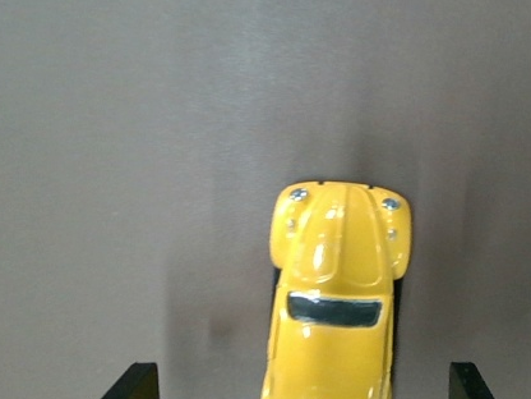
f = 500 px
### How far to the side of the end effector does the car lie?
right: 0.9 cm

### distance from camera to the car?
15.1 cm

